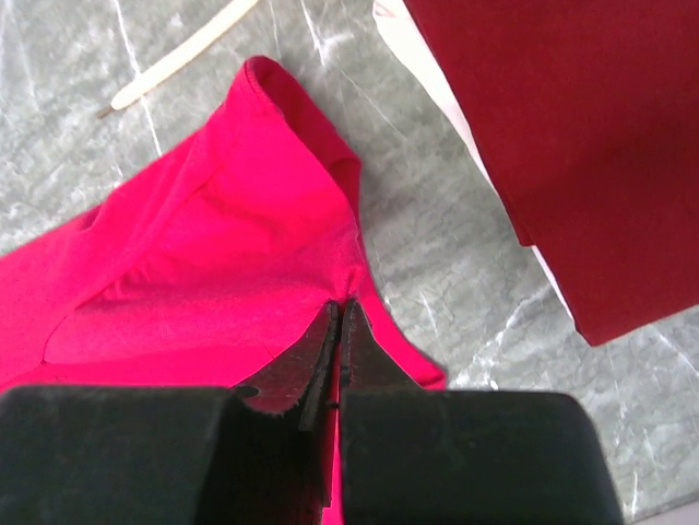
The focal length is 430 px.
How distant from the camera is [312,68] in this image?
0.831 ft

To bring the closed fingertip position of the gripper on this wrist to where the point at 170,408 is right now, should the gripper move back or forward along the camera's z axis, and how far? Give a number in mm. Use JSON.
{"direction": "back", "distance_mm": 116}

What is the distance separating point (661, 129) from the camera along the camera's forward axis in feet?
0.618

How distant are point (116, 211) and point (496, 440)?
0.909 feet

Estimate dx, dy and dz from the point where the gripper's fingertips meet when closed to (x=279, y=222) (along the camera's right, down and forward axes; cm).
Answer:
(-3.6, -3.8, 7.5)

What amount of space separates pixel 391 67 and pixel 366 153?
0.051 metres

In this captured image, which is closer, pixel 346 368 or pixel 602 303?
pixel 346 368

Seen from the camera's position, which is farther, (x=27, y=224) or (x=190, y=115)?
(x=27, y=224)

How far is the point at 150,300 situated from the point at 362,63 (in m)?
0.184

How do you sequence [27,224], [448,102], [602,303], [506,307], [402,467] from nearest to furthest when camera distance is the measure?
[402,467] → [602,303] → [448,102] → [506,307] → [27,224]

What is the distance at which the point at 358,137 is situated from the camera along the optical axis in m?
0.255

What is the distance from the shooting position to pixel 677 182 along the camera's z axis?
0.634 feet

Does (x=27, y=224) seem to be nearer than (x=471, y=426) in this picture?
No

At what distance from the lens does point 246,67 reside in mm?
218

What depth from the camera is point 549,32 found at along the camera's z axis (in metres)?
0.183

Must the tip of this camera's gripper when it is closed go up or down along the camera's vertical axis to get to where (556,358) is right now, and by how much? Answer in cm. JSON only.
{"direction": "down", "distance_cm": 4.0}

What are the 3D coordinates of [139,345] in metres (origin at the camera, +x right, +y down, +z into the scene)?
(-0.129, 0.050, 0.251)

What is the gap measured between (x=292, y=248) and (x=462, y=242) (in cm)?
10.1

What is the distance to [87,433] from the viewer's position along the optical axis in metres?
0.032

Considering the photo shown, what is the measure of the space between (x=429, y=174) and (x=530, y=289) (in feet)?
0.296

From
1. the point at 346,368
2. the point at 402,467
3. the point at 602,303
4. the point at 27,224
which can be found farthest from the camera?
the point at 27,224

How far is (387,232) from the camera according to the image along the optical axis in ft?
0.857

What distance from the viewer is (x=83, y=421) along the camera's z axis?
1.28 inches

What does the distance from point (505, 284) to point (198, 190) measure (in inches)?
7.20

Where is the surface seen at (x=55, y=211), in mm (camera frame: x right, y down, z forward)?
(-209, -34, 293)

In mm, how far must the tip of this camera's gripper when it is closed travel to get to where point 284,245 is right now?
87

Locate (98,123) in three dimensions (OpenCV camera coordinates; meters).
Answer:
(-0.170, -0.090, 0.279)
